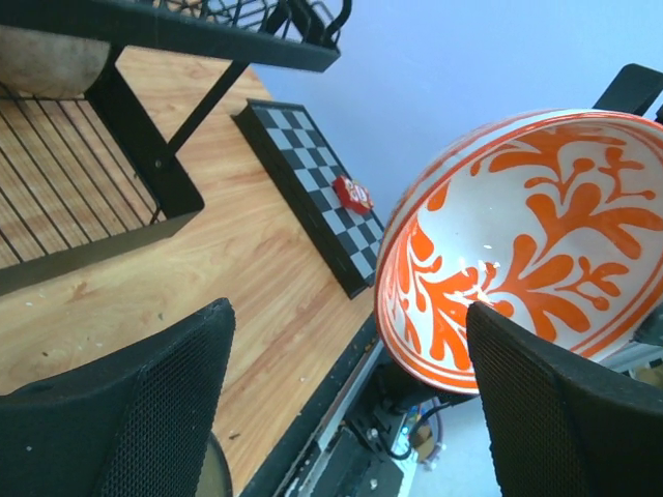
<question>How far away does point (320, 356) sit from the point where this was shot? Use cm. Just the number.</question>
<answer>52.0</answer>
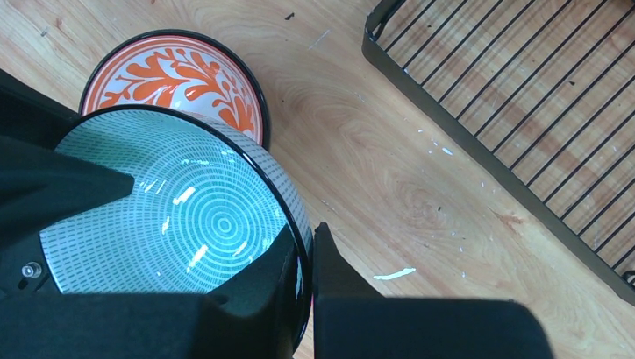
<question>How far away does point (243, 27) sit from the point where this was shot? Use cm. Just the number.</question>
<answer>29.5</answer>
